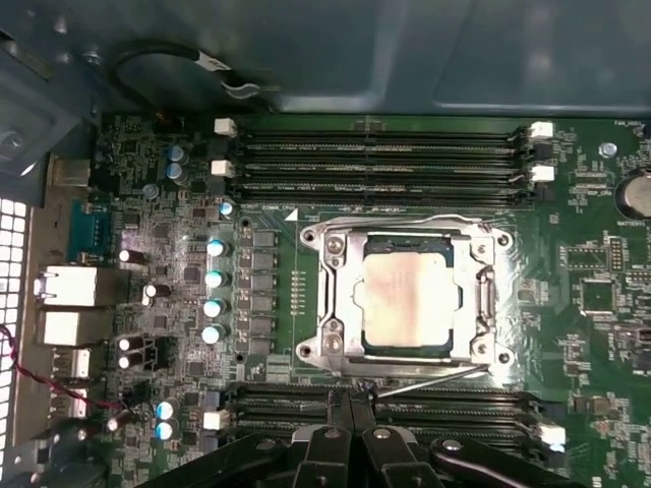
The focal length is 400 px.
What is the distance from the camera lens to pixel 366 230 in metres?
0.197

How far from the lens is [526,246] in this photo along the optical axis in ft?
0.645

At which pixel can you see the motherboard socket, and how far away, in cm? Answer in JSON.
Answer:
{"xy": [331, 295], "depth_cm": 19.3}

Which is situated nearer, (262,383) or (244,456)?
(244,456)

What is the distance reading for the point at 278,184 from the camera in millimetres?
202

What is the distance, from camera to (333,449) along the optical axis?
0.099 m

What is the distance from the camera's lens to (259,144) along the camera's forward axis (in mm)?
205

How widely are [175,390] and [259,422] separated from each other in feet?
0.147

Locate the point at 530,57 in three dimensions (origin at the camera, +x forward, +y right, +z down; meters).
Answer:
(0.155, 0.080, -0.075)

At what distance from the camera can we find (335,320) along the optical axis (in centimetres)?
19.3

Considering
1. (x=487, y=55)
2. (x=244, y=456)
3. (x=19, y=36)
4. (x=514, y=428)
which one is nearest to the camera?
(x=244, y=456)

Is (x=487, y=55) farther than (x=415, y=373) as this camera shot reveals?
No

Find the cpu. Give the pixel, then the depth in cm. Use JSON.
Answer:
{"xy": [408, 301], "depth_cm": 18.8}

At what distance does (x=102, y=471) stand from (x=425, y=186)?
0.210 m

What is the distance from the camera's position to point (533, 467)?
9.6 centimetres

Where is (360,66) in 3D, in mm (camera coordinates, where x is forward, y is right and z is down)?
(169, 15, -77)

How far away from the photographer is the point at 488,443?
0.185m

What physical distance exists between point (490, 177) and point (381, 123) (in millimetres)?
60

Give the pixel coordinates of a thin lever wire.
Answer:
[410,387]
